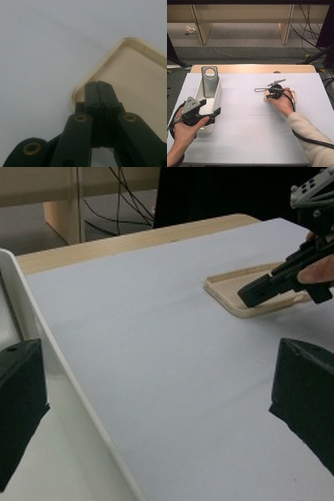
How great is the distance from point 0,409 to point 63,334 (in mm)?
252

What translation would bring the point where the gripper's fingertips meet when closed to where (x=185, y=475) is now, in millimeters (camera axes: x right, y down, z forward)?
(15, 93, 104)

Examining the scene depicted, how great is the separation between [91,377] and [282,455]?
0.558ft

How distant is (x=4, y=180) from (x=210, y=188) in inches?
38.13

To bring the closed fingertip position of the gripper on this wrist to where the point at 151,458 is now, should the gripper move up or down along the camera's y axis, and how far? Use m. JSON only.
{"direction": "down", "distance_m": 0.084}

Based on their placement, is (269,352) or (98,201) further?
(98,201)

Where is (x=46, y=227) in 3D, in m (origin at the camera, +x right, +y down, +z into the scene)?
(-0.837, -0.741, 2.021)

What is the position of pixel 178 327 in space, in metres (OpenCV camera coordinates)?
(0.012, -0.007, 0.343)

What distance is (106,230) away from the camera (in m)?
2.022

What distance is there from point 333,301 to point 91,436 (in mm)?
391

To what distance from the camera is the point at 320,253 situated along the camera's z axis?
0.983ft

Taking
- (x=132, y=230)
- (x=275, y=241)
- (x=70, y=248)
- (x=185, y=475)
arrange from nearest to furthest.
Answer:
(x=185, y=475), (x=70, y=248), (x=275, y=241), (x=132, y=230)

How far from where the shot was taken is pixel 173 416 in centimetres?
25.3

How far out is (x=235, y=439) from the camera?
0.809ft

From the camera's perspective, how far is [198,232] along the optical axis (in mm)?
598

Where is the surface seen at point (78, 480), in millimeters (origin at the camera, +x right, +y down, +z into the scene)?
(-61, 102, 203)

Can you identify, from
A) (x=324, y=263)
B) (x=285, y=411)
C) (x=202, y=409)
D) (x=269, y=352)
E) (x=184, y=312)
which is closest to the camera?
(x=285, y=411)

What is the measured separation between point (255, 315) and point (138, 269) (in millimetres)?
171

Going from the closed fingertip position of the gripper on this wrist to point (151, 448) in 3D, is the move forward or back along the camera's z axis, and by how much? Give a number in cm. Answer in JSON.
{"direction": "forward", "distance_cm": 11.4}

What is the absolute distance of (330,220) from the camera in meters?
0.285

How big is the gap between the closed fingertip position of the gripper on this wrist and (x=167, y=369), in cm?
18.0

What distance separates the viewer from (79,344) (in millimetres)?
301

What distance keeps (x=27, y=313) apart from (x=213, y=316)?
213mm

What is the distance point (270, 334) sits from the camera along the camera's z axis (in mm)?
355

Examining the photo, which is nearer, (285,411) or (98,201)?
(285,411)

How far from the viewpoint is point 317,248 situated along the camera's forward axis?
1.011 ft

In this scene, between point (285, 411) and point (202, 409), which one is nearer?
point (285, 411)
